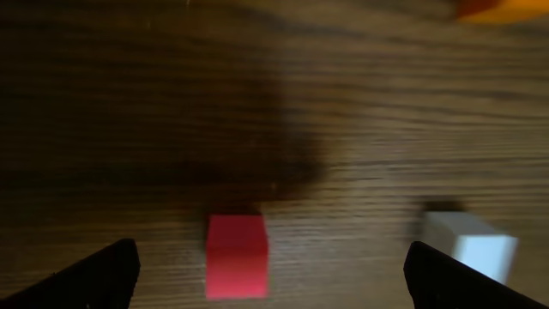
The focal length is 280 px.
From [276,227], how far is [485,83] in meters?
0.127

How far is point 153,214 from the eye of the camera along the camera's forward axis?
134 mm

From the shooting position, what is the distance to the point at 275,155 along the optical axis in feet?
0.441

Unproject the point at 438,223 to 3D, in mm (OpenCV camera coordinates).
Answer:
(87, 35, 141)

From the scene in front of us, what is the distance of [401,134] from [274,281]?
101 millimetres

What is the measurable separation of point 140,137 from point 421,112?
0.445 feet

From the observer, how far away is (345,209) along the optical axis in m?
0.145

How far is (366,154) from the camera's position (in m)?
0.139

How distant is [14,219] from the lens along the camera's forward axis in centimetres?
12.8

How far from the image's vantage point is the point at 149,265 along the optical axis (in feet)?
0.456

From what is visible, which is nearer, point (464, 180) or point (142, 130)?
point (142, 130)

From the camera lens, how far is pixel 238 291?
11.2cm

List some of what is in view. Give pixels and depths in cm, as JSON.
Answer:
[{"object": "red cube", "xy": [236, 256], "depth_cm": 11.0}]

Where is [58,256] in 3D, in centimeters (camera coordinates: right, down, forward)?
(-10.1, 4.9, 13.3)

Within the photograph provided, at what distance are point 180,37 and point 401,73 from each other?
10.3 cm

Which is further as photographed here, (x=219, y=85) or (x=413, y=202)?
(x=413, y=202)

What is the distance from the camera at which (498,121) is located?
0.469ft
